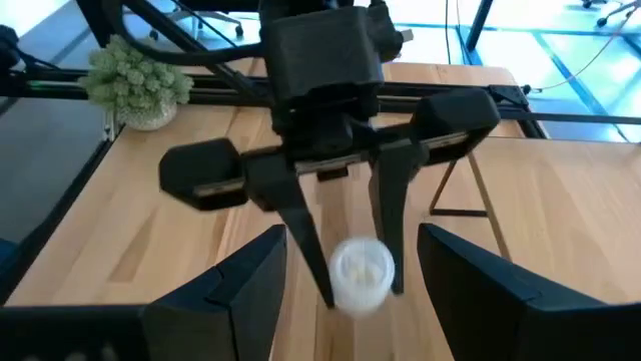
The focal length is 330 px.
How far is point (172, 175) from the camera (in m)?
0.169
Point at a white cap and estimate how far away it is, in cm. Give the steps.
Location: (362, 262)
Opposite edges: (331, 277), (393, 277)
Apparent span = 393 - 331 = 62 px
Actual span ≈ 3.1 cm
Distance = focal length · actual span / apparent span = 330 · 3.1 / 62 = 16.5 cm
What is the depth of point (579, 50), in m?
2.448
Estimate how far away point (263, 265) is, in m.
0.076
